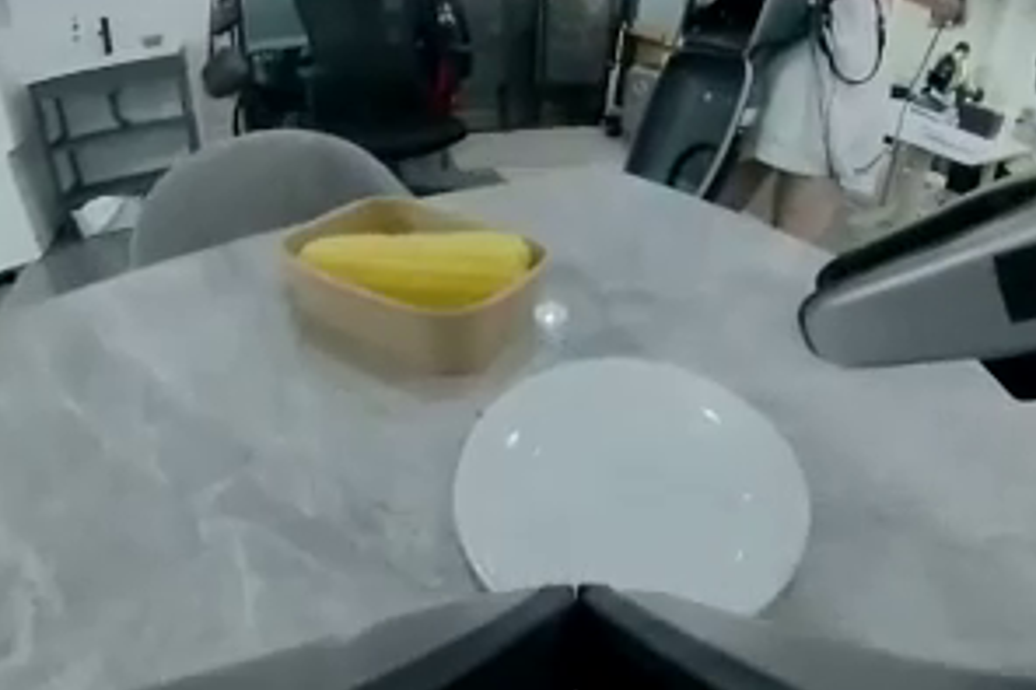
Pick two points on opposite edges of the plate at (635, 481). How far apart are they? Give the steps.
Actual size ≈ 16.6 cm
Opposite edges: (458, 463), (810, 497)
Size in the image = √((810 − 458)² + (497 − 463)²) = 354 px
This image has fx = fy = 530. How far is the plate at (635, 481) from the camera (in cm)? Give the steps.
Depth = focal length × actual size ÷ size in the image = 530 × 16.6 ÷ 354 = 24.9 cm
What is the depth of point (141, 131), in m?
2.108
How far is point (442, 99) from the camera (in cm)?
276.4
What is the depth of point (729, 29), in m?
1.010
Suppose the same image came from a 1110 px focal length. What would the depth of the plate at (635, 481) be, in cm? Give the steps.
Depth = focal length × actual size ÷ size in the image = 1110 × 16.6 ÷ 354 = 52.1 cm
